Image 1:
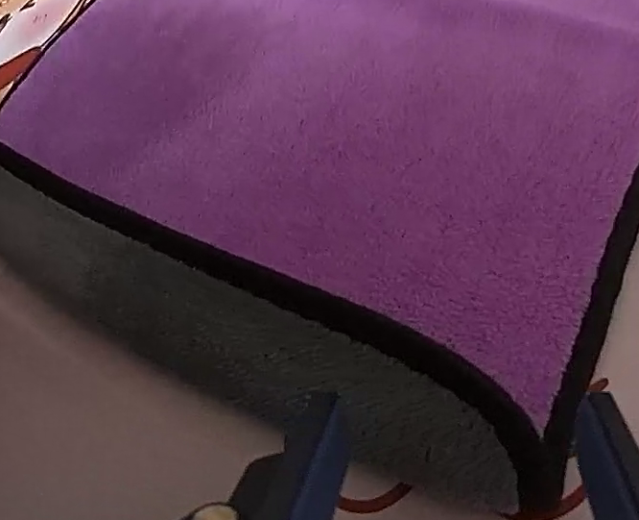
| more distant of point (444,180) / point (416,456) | point (444,180) |
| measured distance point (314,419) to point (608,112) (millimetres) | 134 |
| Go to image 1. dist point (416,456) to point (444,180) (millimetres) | 82 |
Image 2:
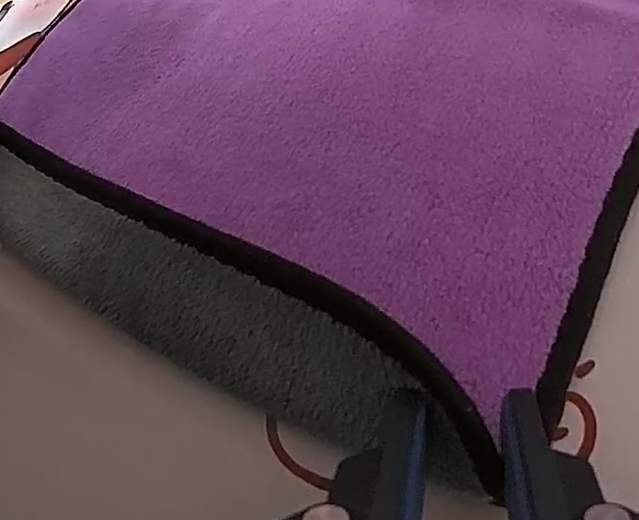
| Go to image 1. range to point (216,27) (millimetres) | 240 |
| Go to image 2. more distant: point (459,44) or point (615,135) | point (459,44) |
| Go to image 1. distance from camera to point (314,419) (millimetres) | 105 |
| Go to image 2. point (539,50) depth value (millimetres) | 176 |
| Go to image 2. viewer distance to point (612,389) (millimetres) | 130 |
